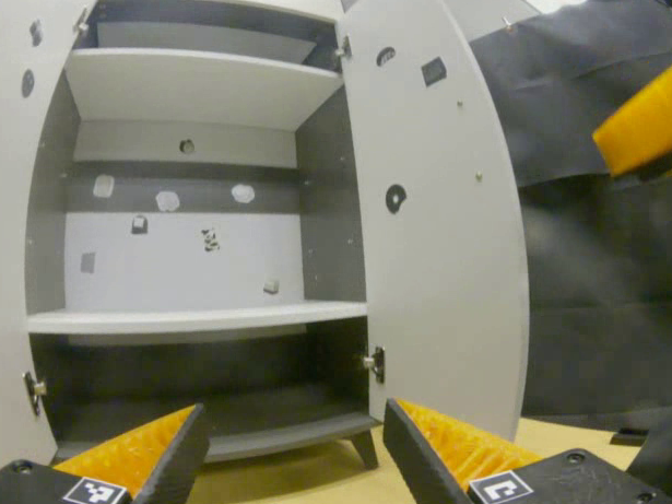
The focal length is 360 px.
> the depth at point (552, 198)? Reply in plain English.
Estimated at 90.4 cm.
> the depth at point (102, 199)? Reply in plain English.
Estimated at 53.9 cm.
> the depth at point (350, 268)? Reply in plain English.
Estimated at 54.7 cm.
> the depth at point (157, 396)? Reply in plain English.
Estimated at 52.0 cm.
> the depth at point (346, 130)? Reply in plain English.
Estimated at 54.8 cm.
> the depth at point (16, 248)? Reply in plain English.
Estimated at 25.3 cm.
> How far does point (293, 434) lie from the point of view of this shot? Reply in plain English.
40.5 cm.
